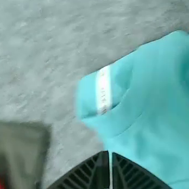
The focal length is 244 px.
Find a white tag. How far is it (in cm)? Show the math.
Pixel: (105, 91)
Edges: (102, 68), (104, 113)
Size in the image = √((104 − 102)² + (113 − 68)²) = 45 px
Real size ≈ 3.9 cm
Depth = focal length × real size / size in the image = 244 × 3.9 / 45 = 21.1 cm
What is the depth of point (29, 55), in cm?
23.9
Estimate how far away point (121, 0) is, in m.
0.22
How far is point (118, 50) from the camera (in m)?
0.22
